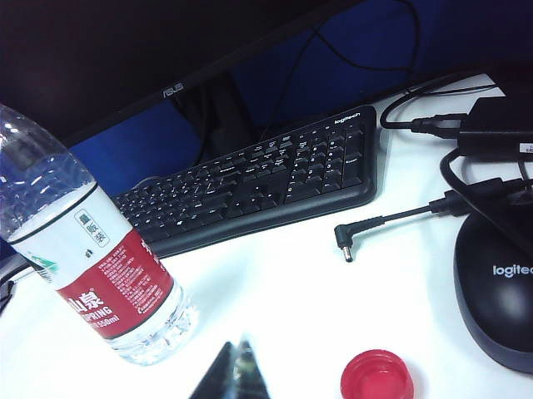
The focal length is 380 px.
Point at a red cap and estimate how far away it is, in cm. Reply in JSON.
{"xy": [376, 374], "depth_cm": 18.6}
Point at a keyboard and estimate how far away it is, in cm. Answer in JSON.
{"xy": [313, 170], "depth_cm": 36.6}
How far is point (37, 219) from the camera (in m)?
0.22
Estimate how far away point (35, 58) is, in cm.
45.7
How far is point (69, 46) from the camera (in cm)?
43.8
